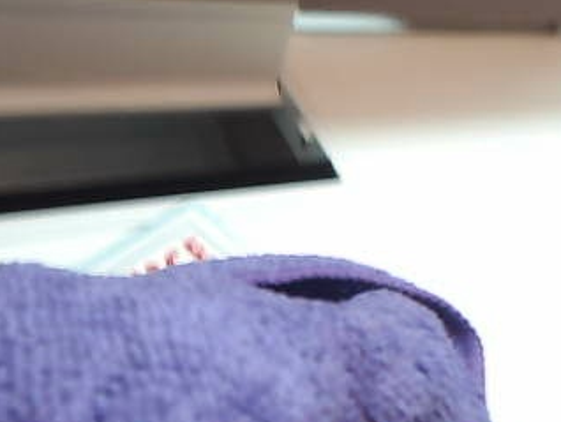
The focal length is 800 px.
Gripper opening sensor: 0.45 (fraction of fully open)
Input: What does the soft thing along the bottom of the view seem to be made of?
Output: It looks like a fuzzy, terry-like or microfiber fabric.
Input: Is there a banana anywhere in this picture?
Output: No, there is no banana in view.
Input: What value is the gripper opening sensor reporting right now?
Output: The gripper opening sensor reads 0.45 of fully open.
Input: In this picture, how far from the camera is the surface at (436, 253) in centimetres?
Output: About 49 centimetres.
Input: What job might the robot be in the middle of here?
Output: Possibly handling or wiping with a cloth
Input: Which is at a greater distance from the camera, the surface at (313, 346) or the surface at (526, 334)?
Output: The surface at (526, 334).
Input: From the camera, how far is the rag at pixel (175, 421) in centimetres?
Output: About 9 centimetres.
